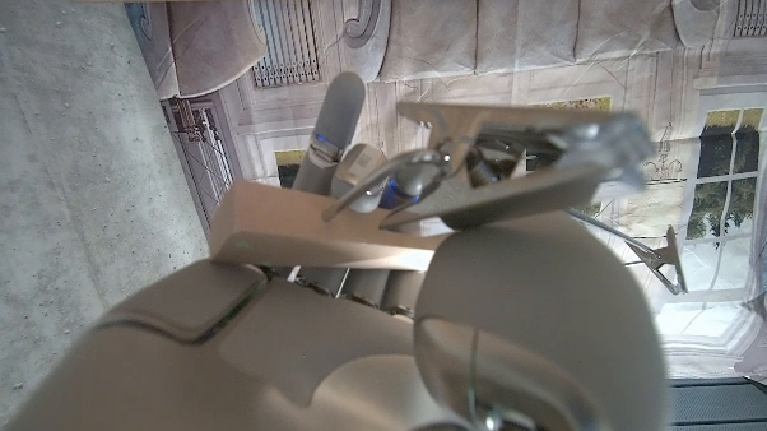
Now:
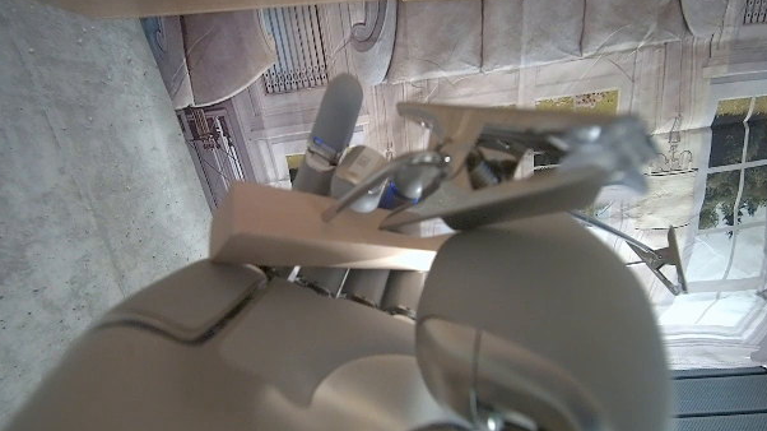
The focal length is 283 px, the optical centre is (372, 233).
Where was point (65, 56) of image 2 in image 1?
[41, 38]
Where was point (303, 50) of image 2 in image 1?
[295, 44]
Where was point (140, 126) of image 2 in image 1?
[123, 116]
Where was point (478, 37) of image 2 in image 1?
[472, 38]
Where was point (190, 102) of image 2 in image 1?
[175, 93]
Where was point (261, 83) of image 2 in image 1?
[250, 76]
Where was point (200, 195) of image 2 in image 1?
[186, 190]
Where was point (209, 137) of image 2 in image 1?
[195, 129]
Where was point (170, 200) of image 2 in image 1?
[152, 194]
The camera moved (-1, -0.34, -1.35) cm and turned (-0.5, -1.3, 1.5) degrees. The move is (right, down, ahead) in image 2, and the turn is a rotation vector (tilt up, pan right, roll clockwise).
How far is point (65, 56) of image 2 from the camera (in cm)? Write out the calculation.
In image 1: (41, 38)
Lens distortion: small, but non-square pixels can throw off triangulation
Depth by eye ≈ 46.2 cm
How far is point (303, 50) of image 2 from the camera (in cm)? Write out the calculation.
In image 1: (295, 44)
Lens distortion: small, but non-square pixels can throw off triangulation
Depth by eye ≈ 56.8 cm
